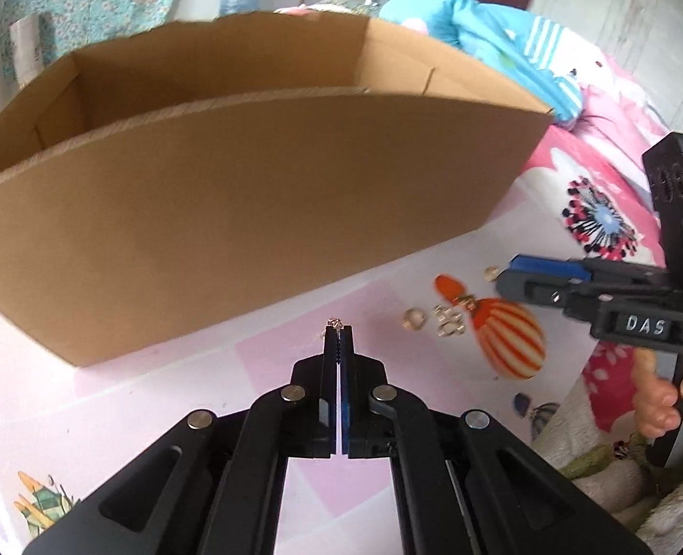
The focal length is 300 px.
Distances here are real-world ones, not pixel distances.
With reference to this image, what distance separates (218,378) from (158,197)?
0.320 feet

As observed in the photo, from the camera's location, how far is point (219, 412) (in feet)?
0.41

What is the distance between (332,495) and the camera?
0.11 m

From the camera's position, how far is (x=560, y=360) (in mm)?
173

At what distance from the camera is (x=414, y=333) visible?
167 millimetres

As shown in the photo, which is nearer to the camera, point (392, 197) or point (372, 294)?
point (392, 197)

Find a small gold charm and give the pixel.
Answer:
[335, 323]

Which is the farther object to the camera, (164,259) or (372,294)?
(372,294)

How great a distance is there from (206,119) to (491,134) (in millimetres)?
124

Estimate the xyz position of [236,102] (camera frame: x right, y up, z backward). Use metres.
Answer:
(-0.024, 0.040, -0.057)

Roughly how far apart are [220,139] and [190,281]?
0.06 metres

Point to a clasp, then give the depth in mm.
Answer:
(450, 323), 175 mm

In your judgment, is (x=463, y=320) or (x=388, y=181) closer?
(x=388, y=181)

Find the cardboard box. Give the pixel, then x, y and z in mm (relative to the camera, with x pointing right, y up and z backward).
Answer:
(240, 226), at (-34, 17, -96)

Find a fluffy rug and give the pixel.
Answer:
(626, 477)

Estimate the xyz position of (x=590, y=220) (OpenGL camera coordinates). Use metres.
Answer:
(0.301, 0.064, -0.262)

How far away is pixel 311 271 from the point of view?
0.488 feet

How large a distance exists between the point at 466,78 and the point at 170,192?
0.740 feet

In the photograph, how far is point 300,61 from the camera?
24.6 centimetres

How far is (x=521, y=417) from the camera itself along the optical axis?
146 millimetres

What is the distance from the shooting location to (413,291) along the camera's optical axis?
0.602 ft
